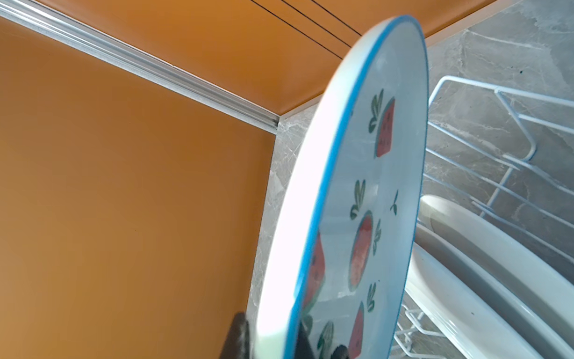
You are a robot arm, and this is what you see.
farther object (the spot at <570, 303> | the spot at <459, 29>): The spot at <459, 29>.
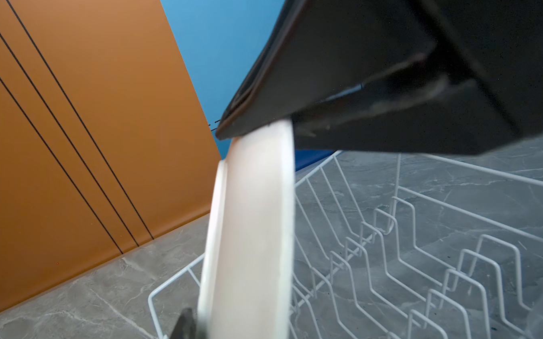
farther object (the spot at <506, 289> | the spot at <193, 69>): The spot at <193, 69>.
